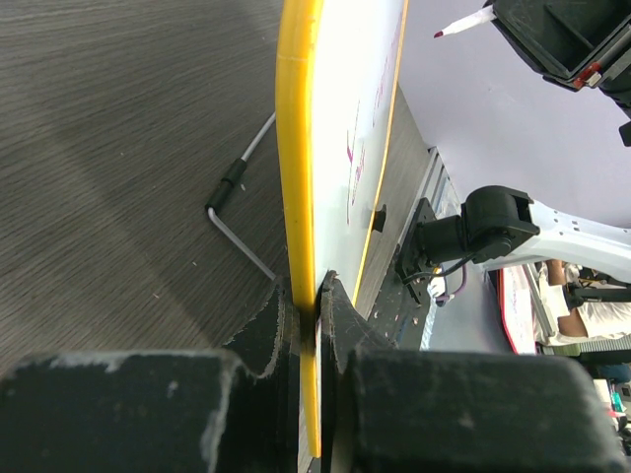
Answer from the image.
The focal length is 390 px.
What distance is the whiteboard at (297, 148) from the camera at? roughly 0.082 meters
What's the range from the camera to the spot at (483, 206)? roughly 0.485 meters
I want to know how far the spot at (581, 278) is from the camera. roughly 1.395 meters
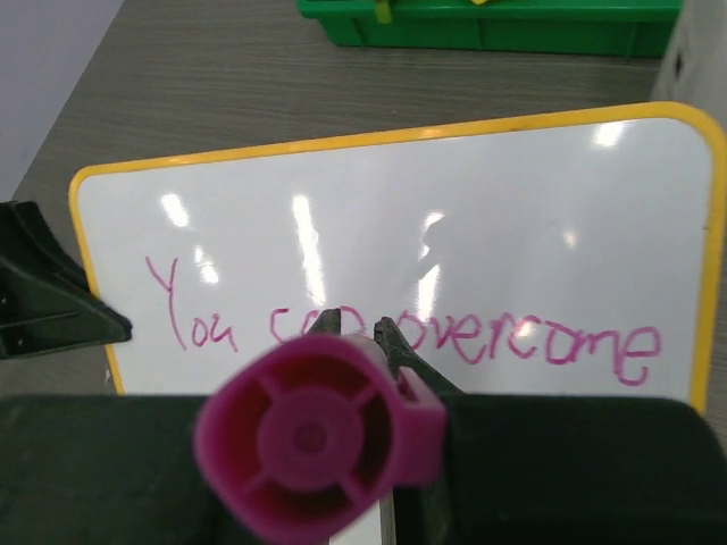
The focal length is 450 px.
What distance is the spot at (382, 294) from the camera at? roughly 0.223 meters
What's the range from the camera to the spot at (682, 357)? roughly 0.180 meters
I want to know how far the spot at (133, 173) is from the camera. roughly 0.262 meters
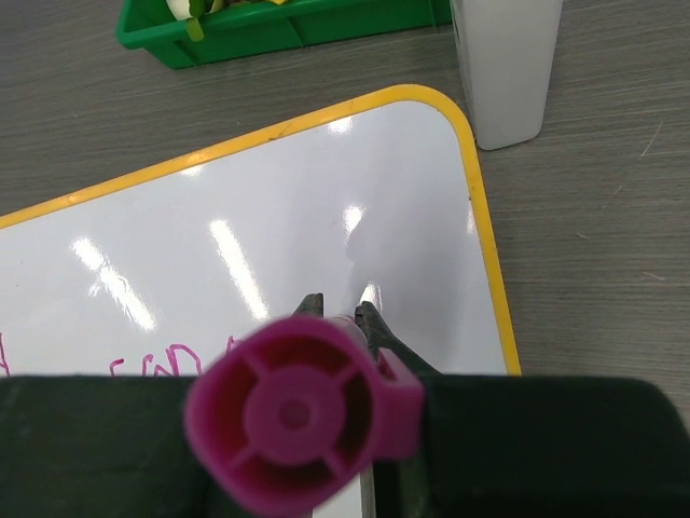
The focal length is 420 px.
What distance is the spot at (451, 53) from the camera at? roughly 0.349 meters
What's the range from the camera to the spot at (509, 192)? roughly 0.307 meters
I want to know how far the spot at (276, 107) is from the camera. roughly 0.399 meters
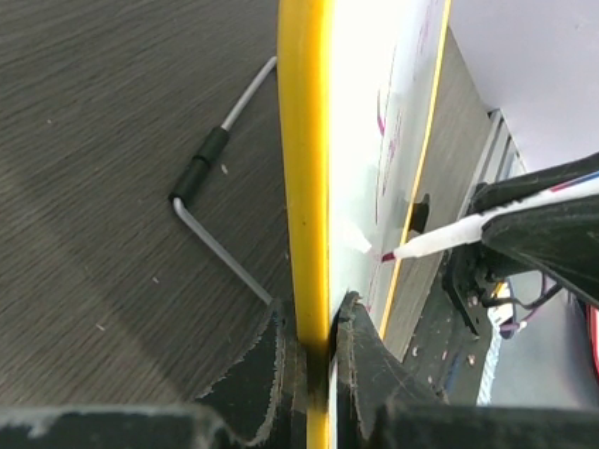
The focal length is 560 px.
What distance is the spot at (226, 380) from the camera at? roughly 0.090 meters
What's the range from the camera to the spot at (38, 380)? roughly 0.198 meters
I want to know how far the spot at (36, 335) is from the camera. roughly 0.201 meters
